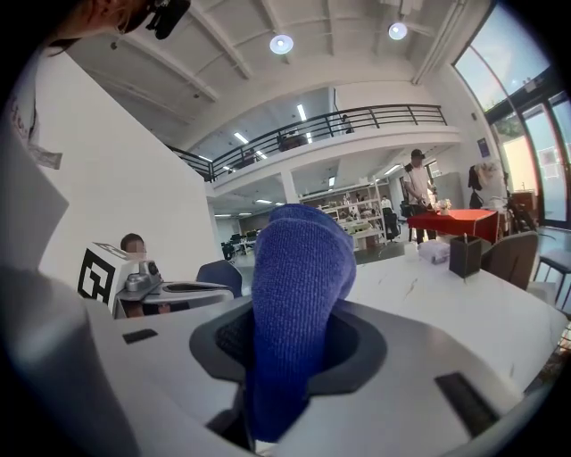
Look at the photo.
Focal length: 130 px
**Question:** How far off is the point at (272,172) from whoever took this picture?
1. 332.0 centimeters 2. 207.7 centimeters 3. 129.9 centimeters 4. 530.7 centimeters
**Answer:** 1.

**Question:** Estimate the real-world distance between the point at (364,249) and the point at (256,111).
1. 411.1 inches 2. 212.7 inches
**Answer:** 2.

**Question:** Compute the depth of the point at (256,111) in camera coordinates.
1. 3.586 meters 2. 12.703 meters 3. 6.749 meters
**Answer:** 1.

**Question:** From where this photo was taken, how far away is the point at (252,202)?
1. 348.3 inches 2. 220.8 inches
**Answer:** 2.

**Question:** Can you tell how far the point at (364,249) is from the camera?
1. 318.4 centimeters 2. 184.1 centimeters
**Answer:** 1.

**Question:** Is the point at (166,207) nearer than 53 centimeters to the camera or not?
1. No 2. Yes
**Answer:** 1.

